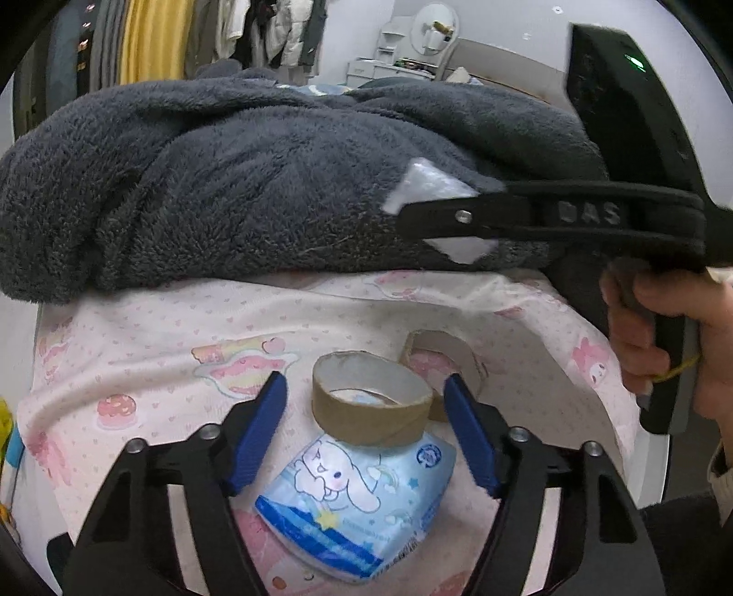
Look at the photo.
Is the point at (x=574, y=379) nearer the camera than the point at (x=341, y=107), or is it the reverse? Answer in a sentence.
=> Of the point at (x=574, y=379) and the point at (x=341, y=107), nearest the camera position is the point at (x=574, y=379).
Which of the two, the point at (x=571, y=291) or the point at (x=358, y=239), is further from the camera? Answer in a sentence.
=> In this photo, of the point at (x=571, y=291) and the point at (x=358, y=239), the more distant one is the point at (x=571, y=291).
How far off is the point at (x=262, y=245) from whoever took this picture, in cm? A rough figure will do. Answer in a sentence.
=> The range from the camera to the point at (x=262, y=245) is 16cm.
